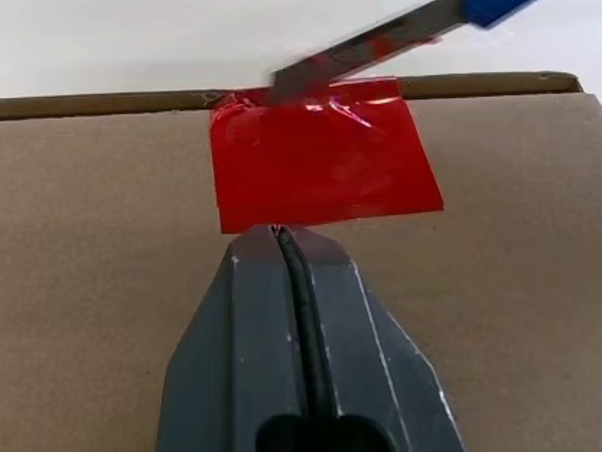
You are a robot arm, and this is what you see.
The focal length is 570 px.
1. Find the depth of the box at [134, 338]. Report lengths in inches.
3.7 in
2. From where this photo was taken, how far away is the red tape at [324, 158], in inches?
4.8 in
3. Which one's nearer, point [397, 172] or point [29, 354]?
point [29, 354]
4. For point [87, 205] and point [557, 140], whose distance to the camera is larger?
point [557, 140]
